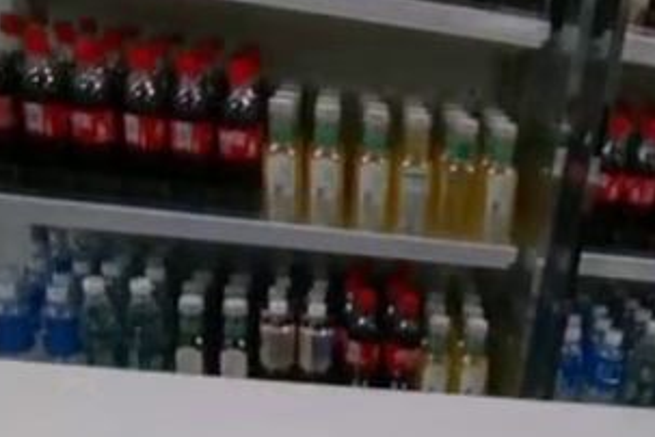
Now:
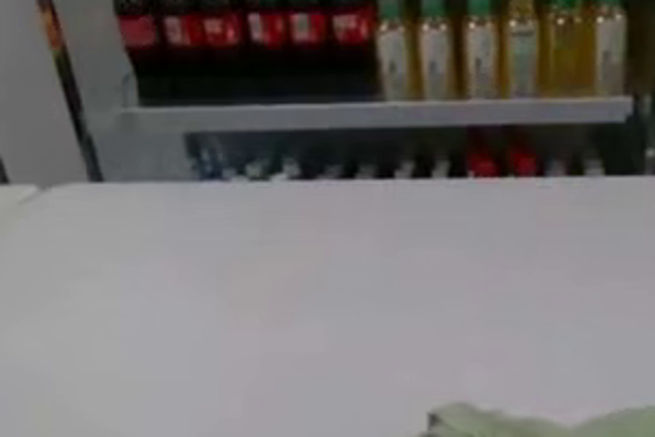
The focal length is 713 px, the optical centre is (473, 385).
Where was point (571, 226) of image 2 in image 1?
out of view
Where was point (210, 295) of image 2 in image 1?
out of view
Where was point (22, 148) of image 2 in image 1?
out of view
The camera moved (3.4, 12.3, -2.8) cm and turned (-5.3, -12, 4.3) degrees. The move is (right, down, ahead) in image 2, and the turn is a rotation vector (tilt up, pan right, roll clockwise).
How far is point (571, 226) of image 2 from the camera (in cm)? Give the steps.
Same point in image 1: out of view, so can't triangulate
Estimated depth ≈ 47.1 cm
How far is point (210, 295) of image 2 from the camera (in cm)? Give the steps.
Same point in image 1: out of view, so can't triangulate
Estimated depth ≈ 39.3 cm
